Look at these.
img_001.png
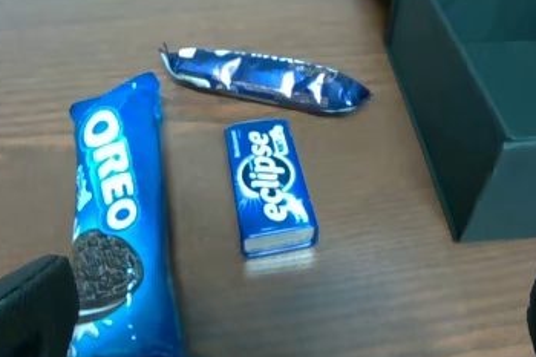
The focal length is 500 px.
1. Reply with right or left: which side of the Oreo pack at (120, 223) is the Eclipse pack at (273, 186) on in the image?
Right.
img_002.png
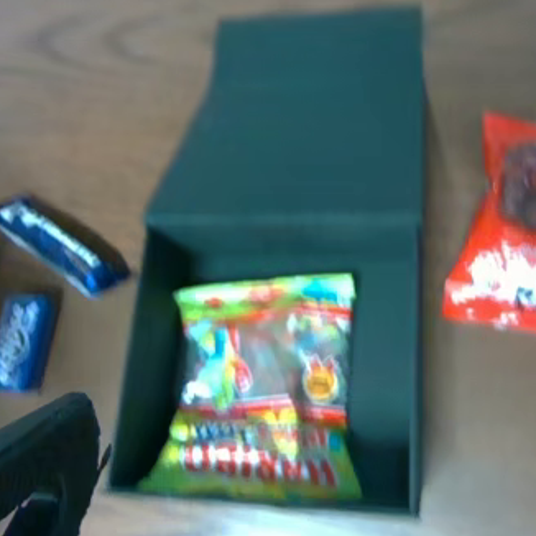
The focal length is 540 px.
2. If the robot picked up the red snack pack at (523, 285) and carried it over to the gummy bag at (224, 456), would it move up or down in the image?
Down.
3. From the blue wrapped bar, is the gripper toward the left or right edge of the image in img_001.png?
Right.
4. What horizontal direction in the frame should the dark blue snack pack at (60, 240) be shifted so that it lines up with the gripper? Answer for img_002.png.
Right.
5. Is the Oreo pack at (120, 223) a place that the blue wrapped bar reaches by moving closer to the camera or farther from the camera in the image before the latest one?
Closer.
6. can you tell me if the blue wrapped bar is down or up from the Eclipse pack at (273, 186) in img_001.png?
Up.
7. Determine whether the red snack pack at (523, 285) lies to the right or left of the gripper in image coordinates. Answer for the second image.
Right.
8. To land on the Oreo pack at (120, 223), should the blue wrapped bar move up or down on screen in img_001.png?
Down.
